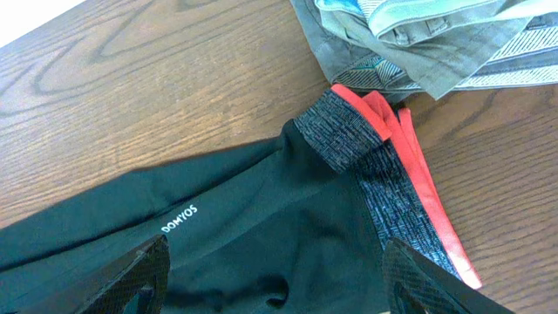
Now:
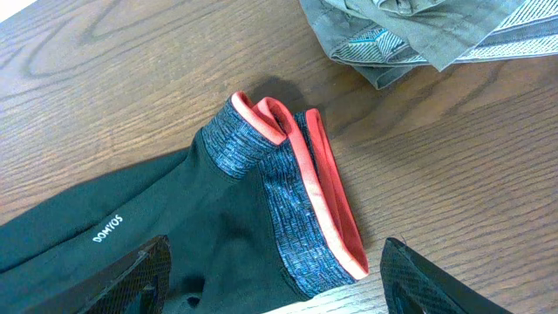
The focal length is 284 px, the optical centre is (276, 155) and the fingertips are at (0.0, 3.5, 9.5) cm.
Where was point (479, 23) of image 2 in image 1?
[473, 55]
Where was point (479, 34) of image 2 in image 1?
[473, 65]
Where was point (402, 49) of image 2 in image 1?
[400, 77]
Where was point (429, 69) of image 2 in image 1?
[425, 96]
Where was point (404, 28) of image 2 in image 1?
[401, 58]
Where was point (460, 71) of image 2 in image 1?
[456, 98]
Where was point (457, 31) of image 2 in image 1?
[452, 63]
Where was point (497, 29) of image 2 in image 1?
[490, 60]
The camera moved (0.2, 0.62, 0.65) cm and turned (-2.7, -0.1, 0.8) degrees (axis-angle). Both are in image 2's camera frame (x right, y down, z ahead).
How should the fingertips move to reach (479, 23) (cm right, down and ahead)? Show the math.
Same point in image 1: (473, 55)
Lens distortion: small
With the camera's turn undone = (473, 55) rotated by (2.7, 0.1, -0.8) degrees = (476, 37)
Parallax in y = 37 - 23 = 14 px
Pixels from centre = 37 - 155 = -118 px
Depth = (focal length * move down - pixels from centre * move ahead) / parallax = (284 * 0.62 - (-118) * 0.65) / 14 = (176.08 - (-76.7)) / 14 = 252.78 / 14 = 18.1 cm
Right of the camera ~ 13.2 cm
Down from the camera ~ -8.6 cm
Offset = (right, down, depth) - fingertips = (13.2, -8.6, 18.1) - (0.0, 3.5, 9.5) = (13.2, -12.1, 8.6) cm
Between the fingers? no
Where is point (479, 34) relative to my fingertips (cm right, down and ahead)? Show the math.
Same point in image 1: (473, 65)
Lens distortion: small
With the camera's turn undone = (473, 65) rotated by (2.7, 0.1, -0.8) degrees = (476, 47)
Parallax in y = 47 - 34 = 13 px
Pixels from centre = 47 - 155 = -108 px
Depth = (focal length * move down - pixels from centre * move ahead) / parallax = (284 * 0.62 - (-108) * 0.65) / 13 = (176.08 - (-70.2)) / 13 = 246.28 / 13 = 18.9 cm
Right of the camera ~ 13.7 cm
Down from the camera ~ -8.2 cm
Offset = (right, down, depth) - fingertips = (13.7, -8.2, 18.9) - (0.0, 3.5, 9.5) = (13.7, -11.7, 9.4) cm
Between the fingers? no
